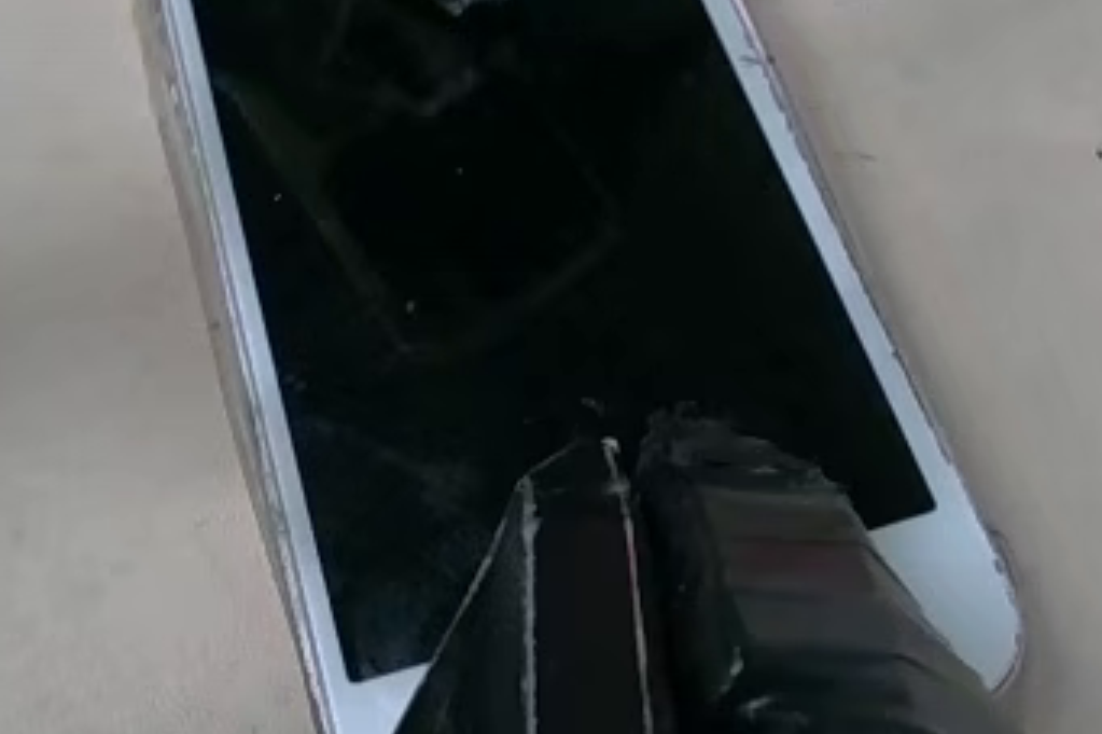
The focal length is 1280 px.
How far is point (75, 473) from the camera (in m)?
0.117
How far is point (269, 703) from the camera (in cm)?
10.9
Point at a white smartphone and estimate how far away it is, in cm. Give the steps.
Position in the image: (528, 227)
Opposite edges: (214, 327), (816, 167)
Size in pixels = sqrt((816 - 214)^2 + (327 - 167)^2) = 623 px
Real size ≈ 6.0 cm
Distance from the camera = focal length * real size / size in pixels = 1280 * 6.0 / 623 = 12.3 cm
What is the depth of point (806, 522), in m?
0.076
